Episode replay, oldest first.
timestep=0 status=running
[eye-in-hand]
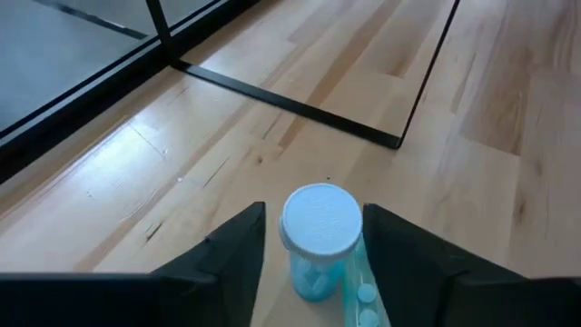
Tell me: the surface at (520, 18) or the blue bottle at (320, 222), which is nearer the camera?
The blue bottle at (320, 222).
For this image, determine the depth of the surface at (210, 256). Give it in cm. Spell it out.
Seven centimetres.
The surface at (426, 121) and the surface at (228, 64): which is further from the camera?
The surface at (228, 64).
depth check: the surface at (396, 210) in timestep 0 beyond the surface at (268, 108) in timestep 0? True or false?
False.
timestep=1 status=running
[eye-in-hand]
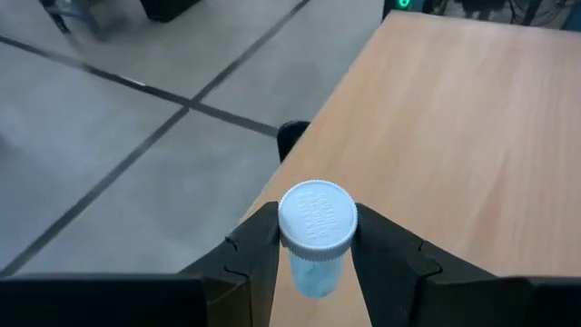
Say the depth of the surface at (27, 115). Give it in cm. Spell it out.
Two hundred two centimetres.
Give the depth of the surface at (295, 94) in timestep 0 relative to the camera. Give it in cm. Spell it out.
Twenty-three centimetres.
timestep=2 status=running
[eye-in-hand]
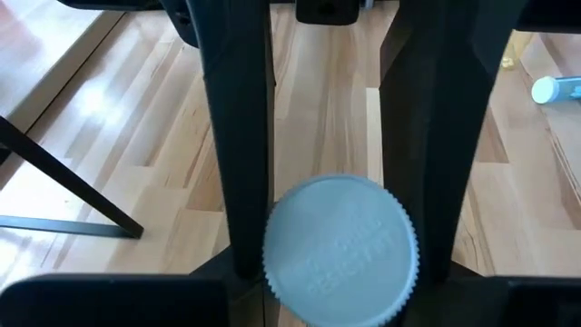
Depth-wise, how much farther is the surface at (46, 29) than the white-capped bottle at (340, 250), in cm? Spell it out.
Fourteen centimetres.
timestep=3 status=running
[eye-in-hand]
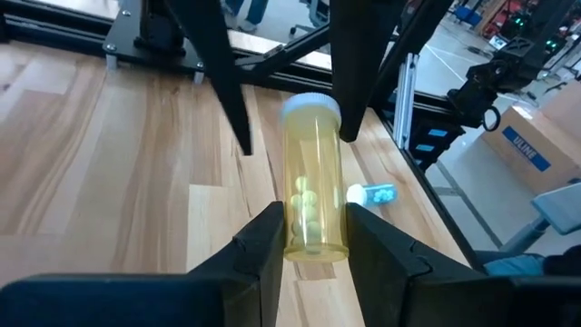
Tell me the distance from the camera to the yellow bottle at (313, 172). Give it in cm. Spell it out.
Eleven centimetres.
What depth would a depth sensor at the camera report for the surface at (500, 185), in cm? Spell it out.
Two hundred twenty-seven centimetres.
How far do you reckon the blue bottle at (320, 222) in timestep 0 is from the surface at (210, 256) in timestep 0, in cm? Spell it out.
Three centimetres.
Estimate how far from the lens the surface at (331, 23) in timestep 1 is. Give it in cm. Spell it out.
Two hundred forty-three centimetres.
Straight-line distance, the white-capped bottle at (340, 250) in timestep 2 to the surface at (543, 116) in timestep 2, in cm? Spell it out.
Thirty-five centimetres.
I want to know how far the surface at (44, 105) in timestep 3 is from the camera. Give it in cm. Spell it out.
Twenty-nine centimetres.
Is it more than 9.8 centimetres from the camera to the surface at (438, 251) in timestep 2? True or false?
False.
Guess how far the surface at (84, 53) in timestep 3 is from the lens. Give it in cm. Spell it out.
Thirty-seven centimetres.
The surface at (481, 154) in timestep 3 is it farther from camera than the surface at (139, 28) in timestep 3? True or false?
True.
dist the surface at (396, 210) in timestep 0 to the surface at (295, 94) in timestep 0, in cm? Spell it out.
Twelve centimetres.
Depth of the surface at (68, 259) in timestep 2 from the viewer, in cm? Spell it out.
Twenty-six centimetres.
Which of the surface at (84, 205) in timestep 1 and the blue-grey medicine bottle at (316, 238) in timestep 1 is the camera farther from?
The surface at (84, 205) in timestep 1.
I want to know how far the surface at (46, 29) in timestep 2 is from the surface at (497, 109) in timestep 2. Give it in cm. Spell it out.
Forty-one centimetres.
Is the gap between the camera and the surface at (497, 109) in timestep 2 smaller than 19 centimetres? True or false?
False.
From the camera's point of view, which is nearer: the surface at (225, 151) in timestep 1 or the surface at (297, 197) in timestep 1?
The surface at (297, 197) in timestep 1.
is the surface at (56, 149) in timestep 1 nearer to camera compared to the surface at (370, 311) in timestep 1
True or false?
False.
